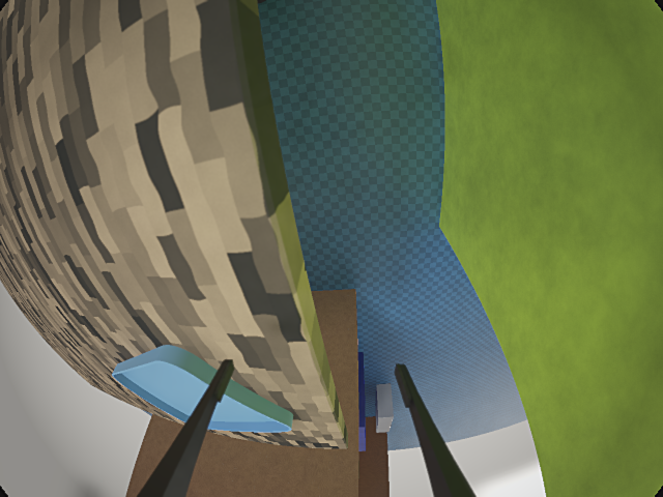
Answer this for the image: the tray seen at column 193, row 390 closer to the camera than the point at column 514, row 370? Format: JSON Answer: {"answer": true}
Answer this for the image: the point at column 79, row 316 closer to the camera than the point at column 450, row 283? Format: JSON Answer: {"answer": true}
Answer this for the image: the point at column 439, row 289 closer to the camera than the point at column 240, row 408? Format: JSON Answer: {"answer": false}
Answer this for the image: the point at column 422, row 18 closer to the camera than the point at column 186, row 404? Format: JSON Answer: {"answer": false}
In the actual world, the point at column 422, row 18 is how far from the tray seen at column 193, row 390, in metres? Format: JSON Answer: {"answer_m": 0.962}
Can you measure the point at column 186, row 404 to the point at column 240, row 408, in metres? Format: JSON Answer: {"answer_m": 0.099}
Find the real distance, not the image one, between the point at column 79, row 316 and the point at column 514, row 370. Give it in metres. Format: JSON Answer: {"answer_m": 0.697}
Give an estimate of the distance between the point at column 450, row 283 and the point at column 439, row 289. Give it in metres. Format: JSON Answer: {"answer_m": 0.056}
